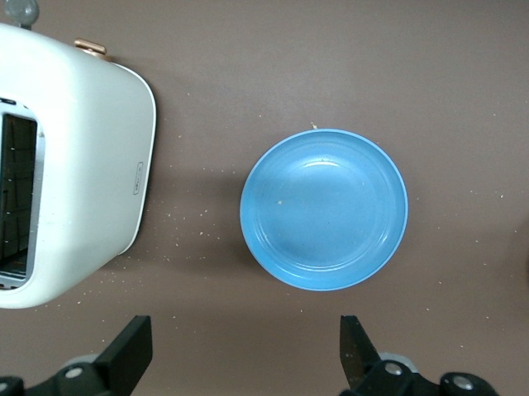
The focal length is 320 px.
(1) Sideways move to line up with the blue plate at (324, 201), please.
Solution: right: 80 millimeters
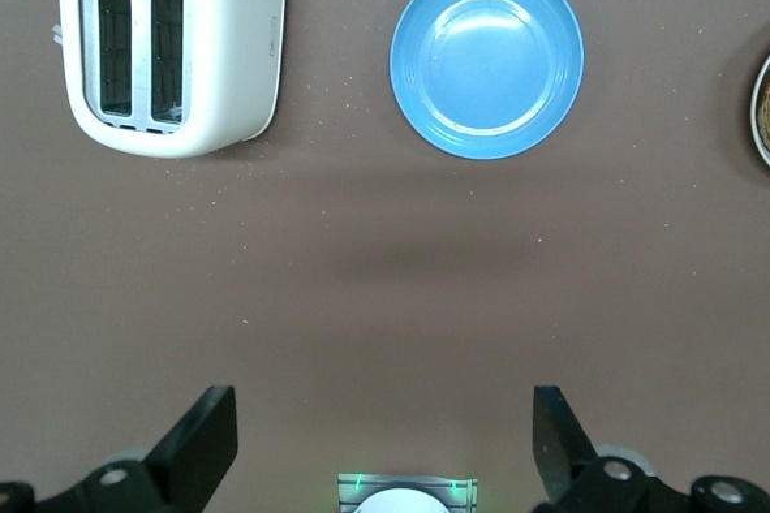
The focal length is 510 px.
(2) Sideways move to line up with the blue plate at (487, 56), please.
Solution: right: 82 millimeters
